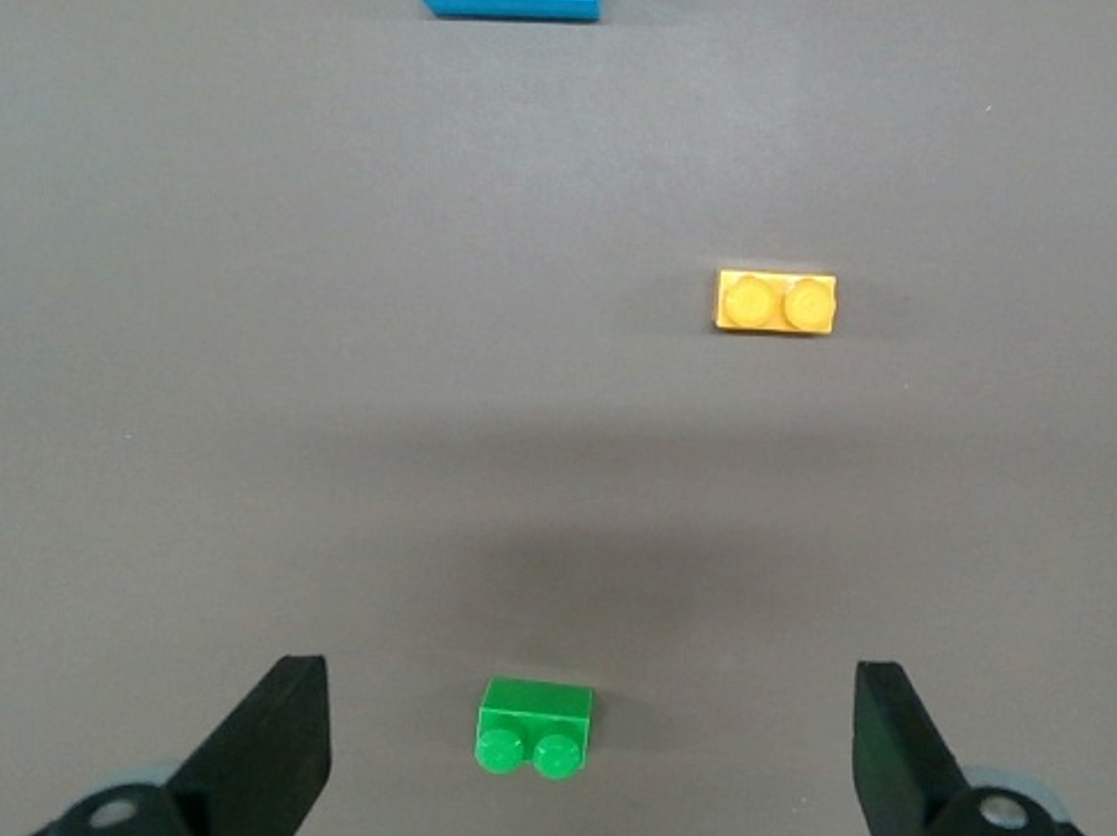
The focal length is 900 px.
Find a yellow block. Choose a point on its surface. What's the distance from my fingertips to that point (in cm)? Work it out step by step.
Where the fingertips would meet: at (596, 681), depth ≈ 16.4 cm
Yellow block: at (754, 300), depth ≈ 47.1 cm
Forward = object depth - fingertip depth = 47.1 - 16.4 = 30.7 cm
Right of the fingertips ≈ 6.4 cm
Down from the fingertips ≈ -8.5 cm
Total distance = √(forward² + right² + down²) = √(30.7² + 6.4² + (-8.5)²) = 32.5 cm
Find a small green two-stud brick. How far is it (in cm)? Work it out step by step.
Position in the image: (530, 719)
Edges: (480, 722), (587, 735)
Span in the image = √((587 - 480)² + (735 - 722)²) = 108 px
True span ≈ 6.0 cm
Distance = focal length × true span / span in the image = 900 × 6.0 / 108 = 50.0 cm
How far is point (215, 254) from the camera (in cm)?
50.5
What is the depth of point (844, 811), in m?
0.554
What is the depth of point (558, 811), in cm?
55.0
